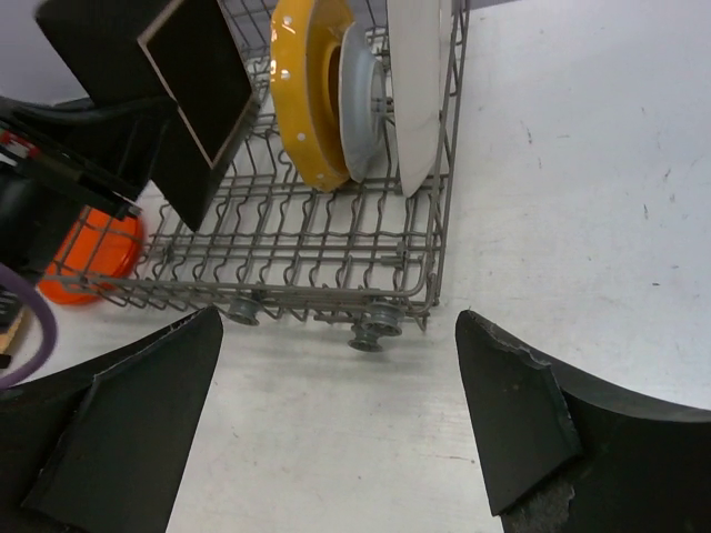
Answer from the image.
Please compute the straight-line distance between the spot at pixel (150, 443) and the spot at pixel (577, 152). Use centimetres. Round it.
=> 44 cm
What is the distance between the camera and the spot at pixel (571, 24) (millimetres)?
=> 495 mm
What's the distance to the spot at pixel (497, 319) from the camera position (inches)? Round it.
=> 15 in
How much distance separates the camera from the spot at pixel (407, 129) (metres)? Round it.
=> 0.35 m
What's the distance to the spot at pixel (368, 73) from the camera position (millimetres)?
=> 385 mm
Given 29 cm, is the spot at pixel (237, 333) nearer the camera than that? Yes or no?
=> No
